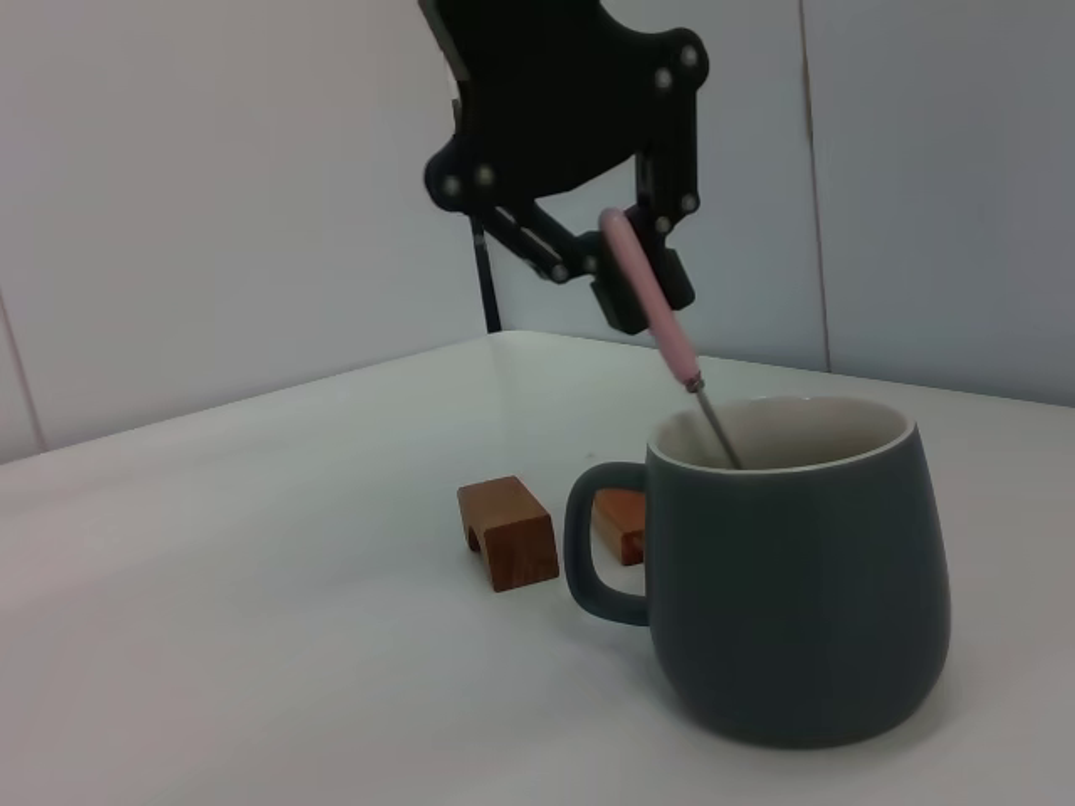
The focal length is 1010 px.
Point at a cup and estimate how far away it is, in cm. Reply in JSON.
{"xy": [793, 608], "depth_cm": 28.5}
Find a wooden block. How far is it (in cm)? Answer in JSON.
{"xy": [506, 521], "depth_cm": 42.9}
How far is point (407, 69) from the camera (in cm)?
92.0
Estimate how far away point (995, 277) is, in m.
0.59
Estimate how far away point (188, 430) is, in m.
0.80
